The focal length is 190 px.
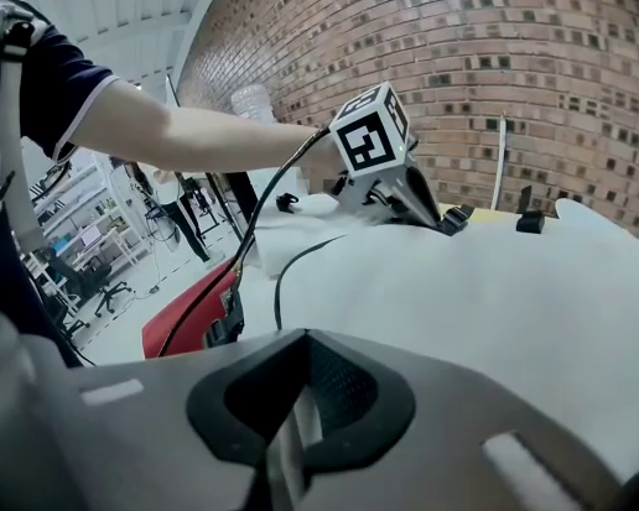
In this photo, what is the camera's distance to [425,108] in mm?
598

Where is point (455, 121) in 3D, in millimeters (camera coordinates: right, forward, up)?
(564, 560, 529)

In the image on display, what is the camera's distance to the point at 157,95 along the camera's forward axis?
1.98m

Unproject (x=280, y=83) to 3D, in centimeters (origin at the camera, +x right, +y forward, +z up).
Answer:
(-25.1, 93.8, 114.3)

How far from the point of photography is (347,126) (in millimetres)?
162

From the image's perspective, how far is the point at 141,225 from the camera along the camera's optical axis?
2861mm

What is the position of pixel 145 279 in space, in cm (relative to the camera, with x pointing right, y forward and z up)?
(-233.9, 196.7, -37.2)

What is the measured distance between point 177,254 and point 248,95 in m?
2.29

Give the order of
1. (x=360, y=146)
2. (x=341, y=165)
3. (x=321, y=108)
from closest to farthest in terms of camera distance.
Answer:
(x=360, y=146) → (x=341, y=165) → (x=321, y=108)

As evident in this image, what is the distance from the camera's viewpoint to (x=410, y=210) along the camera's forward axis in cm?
22.0

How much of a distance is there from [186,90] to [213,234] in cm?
222.8

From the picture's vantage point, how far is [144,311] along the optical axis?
4.925 ft

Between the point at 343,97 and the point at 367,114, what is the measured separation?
951 mm

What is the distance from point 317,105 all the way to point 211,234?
7.229ft

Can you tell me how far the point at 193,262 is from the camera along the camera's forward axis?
6.361 ft

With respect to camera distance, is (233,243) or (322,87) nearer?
(322,87)

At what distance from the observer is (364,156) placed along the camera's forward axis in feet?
0.58

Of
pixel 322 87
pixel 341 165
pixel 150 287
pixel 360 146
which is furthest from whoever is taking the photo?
pixel 150 287

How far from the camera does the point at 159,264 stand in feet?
7.07

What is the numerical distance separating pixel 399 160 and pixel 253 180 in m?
1.26

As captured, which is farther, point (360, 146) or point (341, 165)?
point (341, 165)

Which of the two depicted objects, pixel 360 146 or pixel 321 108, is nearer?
pixel 360 146

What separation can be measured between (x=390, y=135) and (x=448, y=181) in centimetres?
83.9
